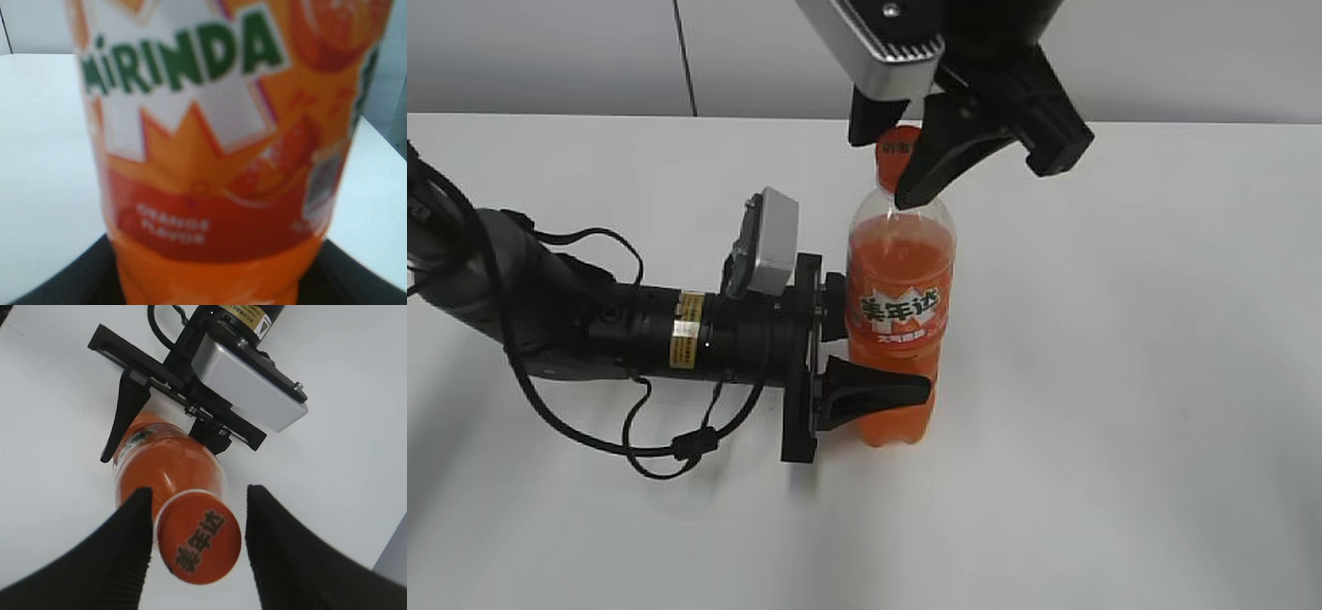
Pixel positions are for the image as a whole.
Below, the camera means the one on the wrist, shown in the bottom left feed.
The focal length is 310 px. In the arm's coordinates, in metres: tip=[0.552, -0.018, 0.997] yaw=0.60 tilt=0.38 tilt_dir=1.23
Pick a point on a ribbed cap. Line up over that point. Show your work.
Ribbed cap: pixel (198, 545)
Spot straight below the gripper: (201, 512)
Offset right in the image ~ -0.006 m
Offset up in the image ~ -0.004 m
Image right, in the arm's axes = (cos(yaw), sin(yaw)) = (cos(0.60), sin(0.60)) = (0.825, 0.565)
Image up, in the arm's axes = (-sin(yaw), cos(yaw)) = (-0.565, 0.825)
Move = offset right * image right + offset up * image up = -0.006 * (0.825, 0.565) + (-0.004) * (-0.565, 0.825) = (-0.003, -0.007) m
Target = tip + move = (0.552, -0.018) + (-0.003, -0.007) = (0.549, -0.025) m
Length of the move = sqrt((-0.003)**2 + (-0.007)**2) = 0.008 m
Lined up already (within 0.02 m)? 0.008 < 0.02, so yes
